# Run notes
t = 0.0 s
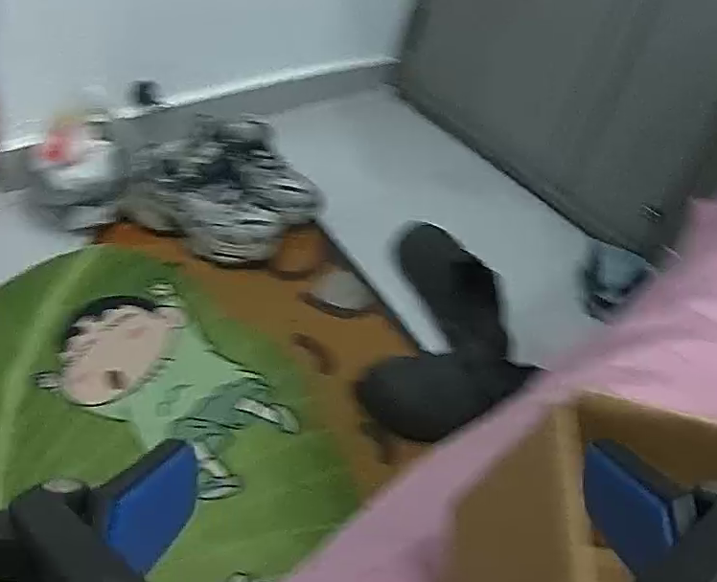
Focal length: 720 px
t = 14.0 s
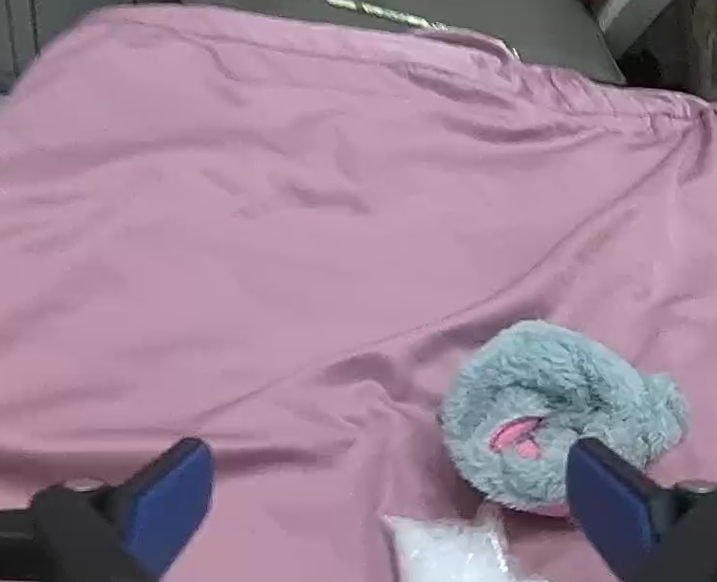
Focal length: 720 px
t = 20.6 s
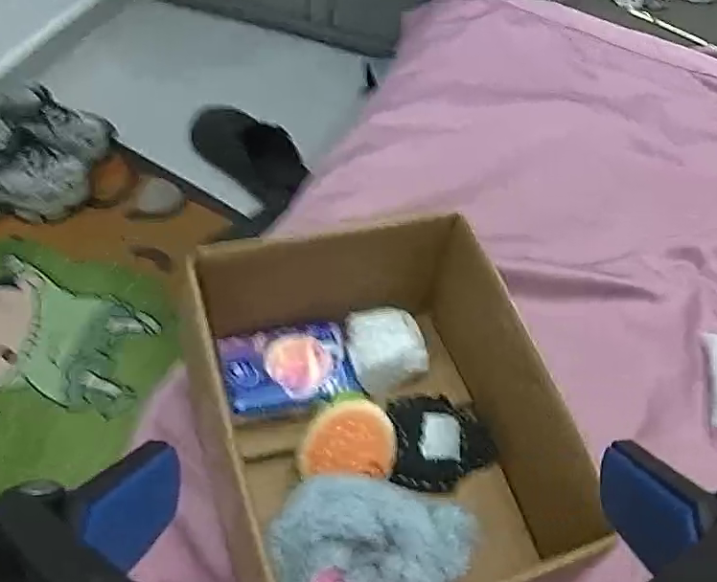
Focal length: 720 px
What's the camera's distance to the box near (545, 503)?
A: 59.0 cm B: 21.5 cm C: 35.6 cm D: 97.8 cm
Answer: C: 35.6 cm
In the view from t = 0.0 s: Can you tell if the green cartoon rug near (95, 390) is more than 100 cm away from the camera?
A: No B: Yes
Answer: A: No
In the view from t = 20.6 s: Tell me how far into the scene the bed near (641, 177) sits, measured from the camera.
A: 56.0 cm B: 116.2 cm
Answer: A: 56.0 cm
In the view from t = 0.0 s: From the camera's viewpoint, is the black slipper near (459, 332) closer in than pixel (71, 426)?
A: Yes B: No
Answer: B: No
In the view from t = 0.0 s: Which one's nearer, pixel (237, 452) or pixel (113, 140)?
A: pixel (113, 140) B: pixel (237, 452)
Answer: B: pixel (237, 452)
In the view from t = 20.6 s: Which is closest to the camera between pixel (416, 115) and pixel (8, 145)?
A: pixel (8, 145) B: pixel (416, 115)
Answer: B: pixel (416, 115)
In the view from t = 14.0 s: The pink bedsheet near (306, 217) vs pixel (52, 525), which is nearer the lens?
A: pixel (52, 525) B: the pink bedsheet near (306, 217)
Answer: A: pixel (52, 525)
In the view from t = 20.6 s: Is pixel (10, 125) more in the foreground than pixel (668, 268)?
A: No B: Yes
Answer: A: No
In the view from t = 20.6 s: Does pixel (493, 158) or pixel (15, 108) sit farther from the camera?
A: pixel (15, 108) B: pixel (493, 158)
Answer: A: pixel (15, 108)
